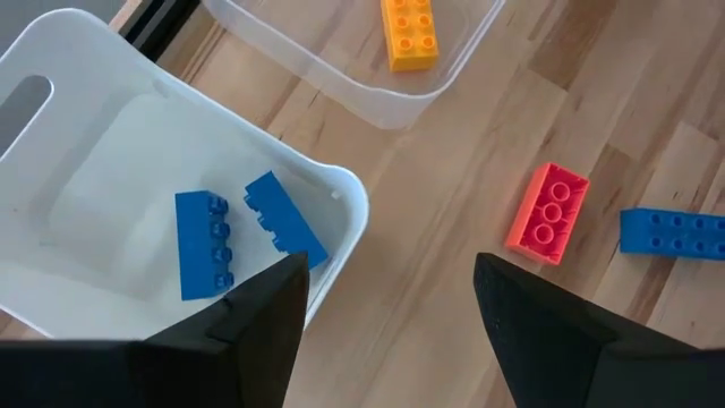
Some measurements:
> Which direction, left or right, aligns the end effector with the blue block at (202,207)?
Easy: left.
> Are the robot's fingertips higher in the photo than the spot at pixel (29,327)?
Yep.
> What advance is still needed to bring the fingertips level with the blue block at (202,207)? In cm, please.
Around 11.1 centimeters forward.
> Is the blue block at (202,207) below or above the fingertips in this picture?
In the picture, the blue block at (202,207) is above the fingertips.
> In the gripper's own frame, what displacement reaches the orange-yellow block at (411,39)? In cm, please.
The TCP reaches the orange-yellow block at (411,39) after a tool-frame translation of 2.2 centimeters right, 7.9 centimeters up and 18.3 centimeters forward.
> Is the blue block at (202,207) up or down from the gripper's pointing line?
For pointing at the blue block at (202,207), the required vertical shift in the gripper's frame is down.
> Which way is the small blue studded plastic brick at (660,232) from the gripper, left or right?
Pretty sure it's right.
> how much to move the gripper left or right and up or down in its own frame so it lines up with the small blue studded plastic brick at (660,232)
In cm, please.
To center the small blue studded plastic brick at (660,232) on the tool axis, the gripper moves 19.4 centimeters right and 4.7 centimeters down.
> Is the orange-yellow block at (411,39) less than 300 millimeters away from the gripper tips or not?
Yep
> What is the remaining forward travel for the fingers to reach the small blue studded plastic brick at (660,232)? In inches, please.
The small blue studded plastic brick at (660,232) is 5.3 inches ahead.
